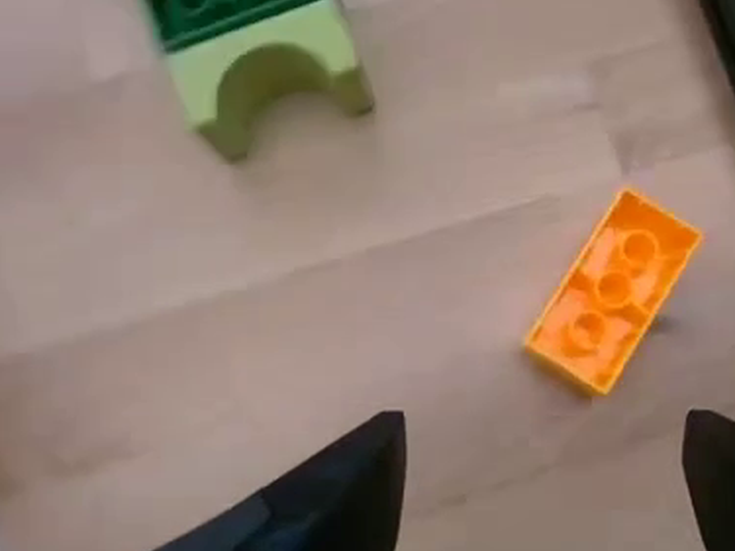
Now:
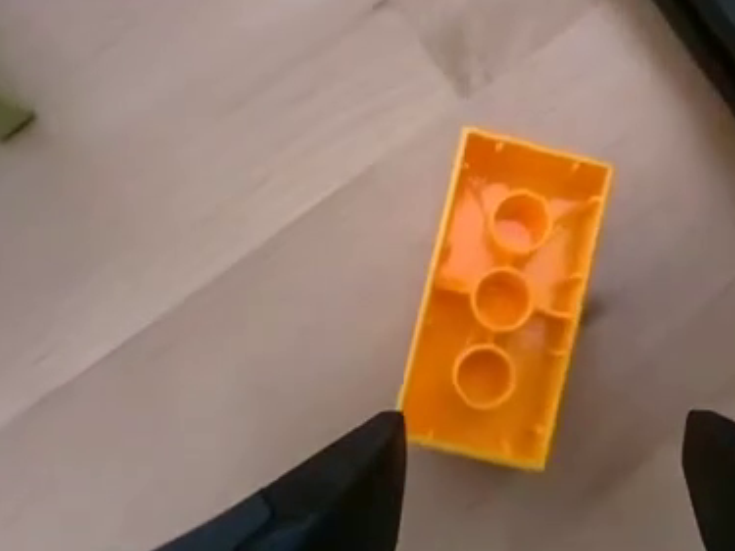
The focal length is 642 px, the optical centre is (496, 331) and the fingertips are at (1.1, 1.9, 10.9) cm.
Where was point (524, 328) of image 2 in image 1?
[620, 312]
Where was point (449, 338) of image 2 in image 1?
[576, 301]
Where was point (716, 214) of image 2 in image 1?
out of view
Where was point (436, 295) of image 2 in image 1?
[575, 274]
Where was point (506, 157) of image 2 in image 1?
[642, 210]
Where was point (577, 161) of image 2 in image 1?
[682, 225]
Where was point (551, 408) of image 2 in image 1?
[620, 365]
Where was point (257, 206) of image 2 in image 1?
[478, 197]
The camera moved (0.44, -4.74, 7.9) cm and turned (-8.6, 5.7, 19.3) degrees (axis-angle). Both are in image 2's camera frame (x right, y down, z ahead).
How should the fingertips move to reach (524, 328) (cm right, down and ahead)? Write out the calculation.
Match in image 1: (620, 312)
Lens distortion: small
Without the rotation = (620, 312) rotated by (8.6, -5.7, -19.3) degrees = (528, 187)
Disparity in y = 187 - 328 = -141 px
Pixels from centre = 187 - 331 = -144 px
Depth = (focal length * move down - pixels from centre * move ahead) / disparity = (642 * (-4.74) - (-144) * 7.9) / (-141) = (-3043.08 - (-1137.6)) / (-141) = -1905.48 / (-141) = 13.5 cm
Right of the camera = (x - centre x) * depth / focal length = (524 - 496) * 13.5 / 642 = 0.6 cm
Down from the camera = (y - centre y) * depth / focal length = (328 - 331) * 13.5 / 642 = -0.1 cm
From the fingertips = (right, down, depth) - fingertips = (0.6, -0.1, 13.5) - (1.1, 1.9, 10.9) = (-0.5, -2.0, 2.6) cm
If I closed now, would that point be between the fingertips? no
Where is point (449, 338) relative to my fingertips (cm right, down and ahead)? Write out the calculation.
Match in image 1: (576, 301)
Lens distortion: small
Without the rotation = (576, 301) rotated by (8.6, -5.7, -19.3) degrees = (483, 191)
Disparity in y = 191 - 338 = -147 px
Pixels from centre = 191 - 331 = -140 px
Depth = (focal length * move down - pixels from centre * move ahead) / disparity = (642 * (-4.74) - (-140) * 7.9) / (-147) = (-3043.08 - (-1106)) / (-147) = -1937.08 / (-147) = 13.2 cm
Right of the camera = (x - centre x) * depth / focal length = (449 - 496) * 13.2 / 642 = -1.0 cm
Down from the camera = (y - centre y) * depth / focal length = (338 - 331) * 13.2 / 642 = 0.1 cm
From the fingertips = (right, down, depth) - fingertips = (-1.0, 0.1, 13.2) - (1.1, 1.9, 10.9) = (-2.1, -1.8, 2.3) cm
If I closed now, would that point be between the fingertips? no
